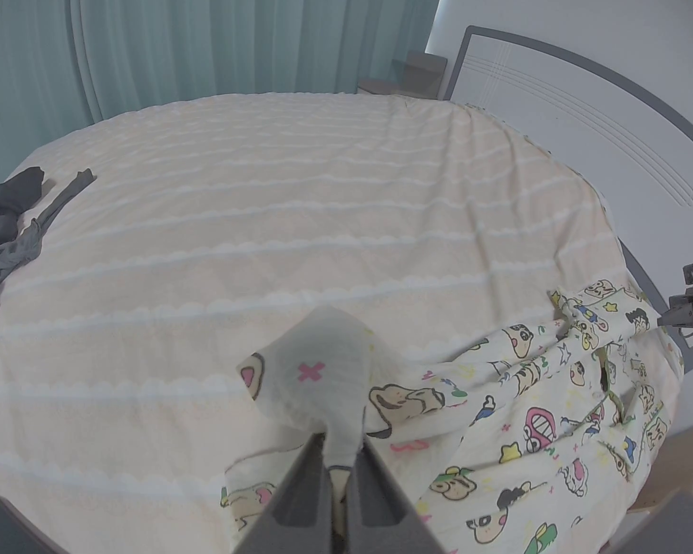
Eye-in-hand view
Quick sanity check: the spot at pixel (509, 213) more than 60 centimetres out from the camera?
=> No.
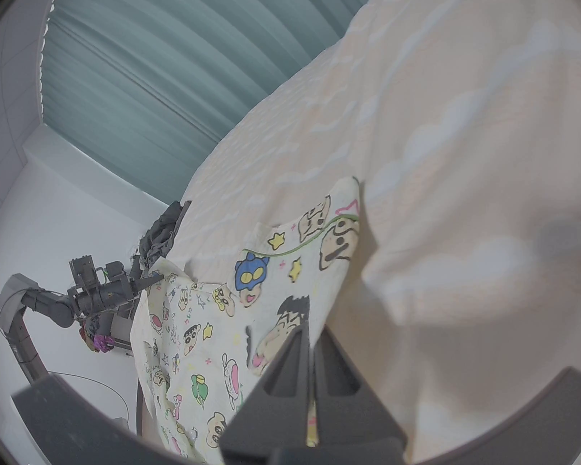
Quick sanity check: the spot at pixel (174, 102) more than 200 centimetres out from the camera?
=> No.
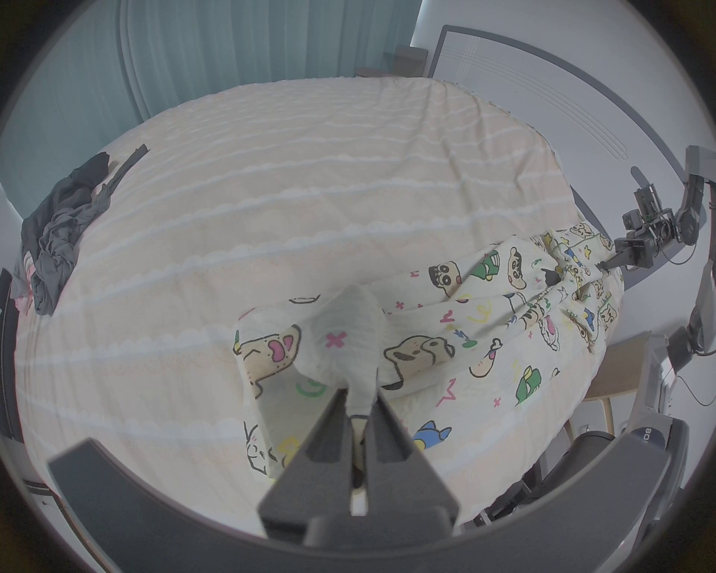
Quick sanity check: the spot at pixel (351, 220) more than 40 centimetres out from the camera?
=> No.
